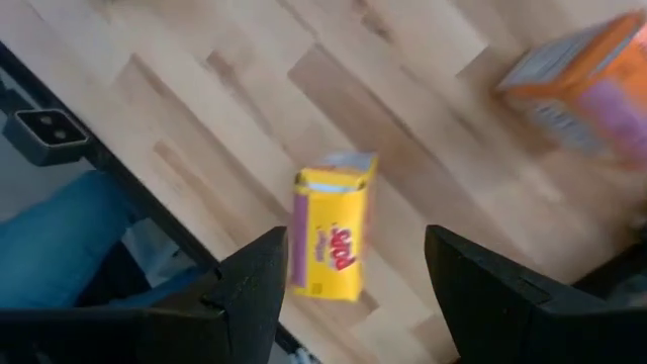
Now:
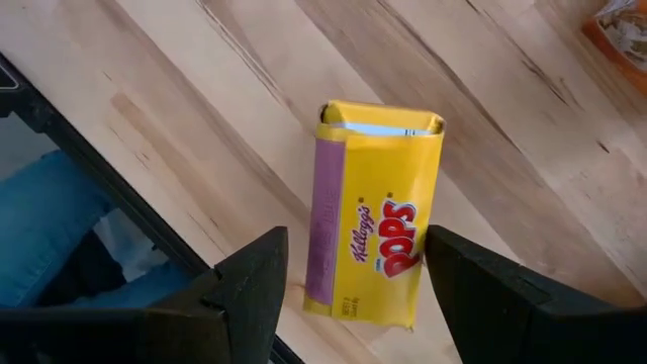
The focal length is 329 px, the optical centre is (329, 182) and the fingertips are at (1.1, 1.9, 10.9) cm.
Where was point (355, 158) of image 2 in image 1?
[314, 204]
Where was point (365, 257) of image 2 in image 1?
[323, 259]
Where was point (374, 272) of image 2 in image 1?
[329, 268]
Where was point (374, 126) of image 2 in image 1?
[325, 185]
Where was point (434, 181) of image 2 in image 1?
[361, 215]
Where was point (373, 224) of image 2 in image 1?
[326, 240]
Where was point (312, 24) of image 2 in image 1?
[300, 92]
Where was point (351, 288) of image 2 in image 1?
[316, 277]
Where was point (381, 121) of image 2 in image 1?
[330, 182]
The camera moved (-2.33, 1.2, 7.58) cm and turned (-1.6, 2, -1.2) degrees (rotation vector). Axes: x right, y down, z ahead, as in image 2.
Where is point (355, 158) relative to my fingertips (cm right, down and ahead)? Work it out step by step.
Same point in image 1: (314, 204)
Lens distortion: small
Without the rotation = (314, 204) rotated by (1.6, -2, 1.2) degrees = (302, 194)
Disparity in x = 302 - 355 = -53 px
Pixels from centre = 302 - 329 = -27 px
Depth = (focal length * move right - pixels from centre * move ahead) / disparity = (329 * (-2.33) - (-27) * 7.58) / (-53) = (-766.57 - (-204.66)) / (-53) = -561.91 / (-53) = 10.6 cm
Right of the camera = (x - centre x) * depth / focal length = (355 - 329) * 10.6 / 329 = 0.8 cm
Down from the camera = (y - centre y) * depth / focal length = (158 - 182) * 10.6 / 329 = -0.8 cm
From the fingertips = (right, down, depth) - fingertips = (0.8, -0.8, 10.6) - (1.1, 1.9, 10.9) = (-0.3, -2.7, -0.3) cm
Would the fingertips close on that exact spot? no
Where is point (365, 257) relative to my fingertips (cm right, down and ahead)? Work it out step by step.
Same point in image 1: (323, 259)
Lens distortion: small
Without the rotation = (323, 259) rotated by (1.6, -2, 1.2) degrees = (310, 249)
Disparity in x = 310 - 365 = -55 px
Pixels from centre = 310 - 329 = -19 px
Depth = (focal length * move right - pixels from centre * move ahead) / disparity = (329 * (-2.33) - (-19) * 7.58) / (-55) = (-766.57 - (-144.02)) / (-55) = -622.55 / (-55) = 11.3 cm
Right of the camera = (x - centre x) * depth / focal length = (365 - 329) * 11.3 / 329 = 1.2 cm
Down from the camera = (y - centre y) * depth / focal length = (257 - 182) * 11.3 / 329 = 2.6 cm
From the fingertips = (right, down, depth) - fingertips = (1.2, 2.6, 11.3) - (1.1, 1.9, 10.9) = (0.1, 0.7, 0.4) cm
Would the fingertips close on that exact spot? yes
